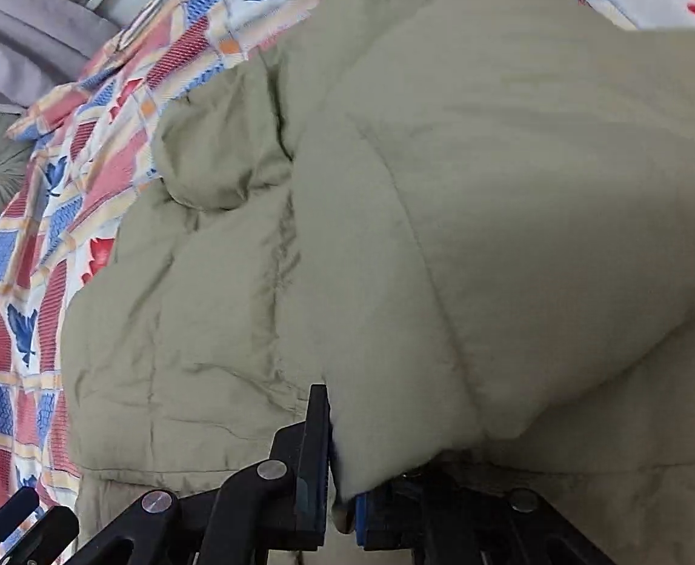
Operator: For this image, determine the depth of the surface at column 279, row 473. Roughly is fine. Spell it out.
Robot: seventy-three millimetres
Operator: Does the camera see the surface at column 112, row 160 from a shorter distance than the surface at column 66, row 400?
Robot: no
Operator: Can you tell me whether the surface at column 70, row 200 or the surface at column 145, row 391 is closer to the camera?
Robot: the surface at column 145, row 391
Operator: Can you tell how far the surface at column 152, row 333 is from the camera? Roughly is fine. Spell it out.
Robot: two hundred seven millimetres
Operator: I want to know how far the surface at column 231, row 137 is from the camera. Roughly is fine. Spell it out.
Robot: two hundred one millimetres
